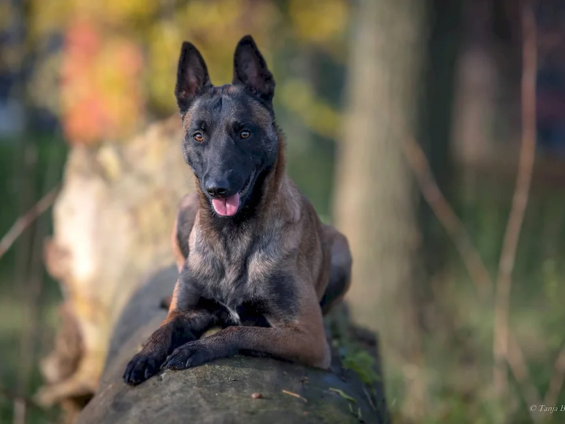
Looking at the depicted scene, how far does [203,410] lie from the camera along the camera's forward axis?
285 centimetres

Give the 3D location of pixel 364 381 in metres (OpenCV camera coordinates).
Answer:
(0.45, 0.93, 3.86)

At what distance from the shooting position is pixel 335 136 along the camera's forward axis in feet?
45.3

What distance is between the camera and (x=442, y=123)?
7932 millimetres

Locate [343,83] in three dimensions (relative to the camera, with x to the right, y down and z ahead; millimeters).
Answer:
(2321, -4925, 27044)

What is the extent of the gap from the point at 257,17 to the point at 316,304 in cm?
834

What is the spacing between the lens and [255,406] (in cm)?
289

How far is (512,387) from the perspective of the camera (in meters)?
6.36

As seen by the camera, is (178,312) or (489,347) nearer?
(178,312)

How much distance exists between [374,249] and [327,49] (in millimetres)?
10670

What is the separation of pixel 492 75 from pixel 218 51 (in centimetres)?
1554

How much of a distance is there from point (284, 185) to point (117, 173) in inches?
113

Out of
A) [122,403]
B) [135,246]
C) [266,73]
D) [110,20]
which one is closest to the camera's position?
[122,403]

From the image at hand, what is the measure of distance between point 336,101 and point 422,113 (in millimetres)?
18475

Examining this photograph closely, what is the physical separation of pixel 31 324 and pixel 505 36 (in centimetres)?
1721

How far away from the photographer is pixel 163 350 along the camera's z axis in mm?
3241

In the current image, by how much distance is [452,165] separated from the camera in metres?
8.15

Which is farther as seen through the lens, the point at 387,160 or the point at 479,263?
the point at 387,160

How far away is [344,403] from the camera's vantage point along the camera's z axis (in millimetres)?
3207

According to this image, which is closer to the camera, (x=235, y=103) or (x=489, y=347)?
(x=235, y=103)

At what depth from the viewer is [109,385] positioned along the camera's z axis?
3.42 m

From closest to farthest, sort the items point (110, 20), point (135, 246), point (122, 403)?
point (122, 403), point (135, 246), point (110, 20)

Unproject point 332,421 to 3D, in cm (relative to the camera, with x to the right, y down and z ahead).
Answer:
(21, 87, 294)
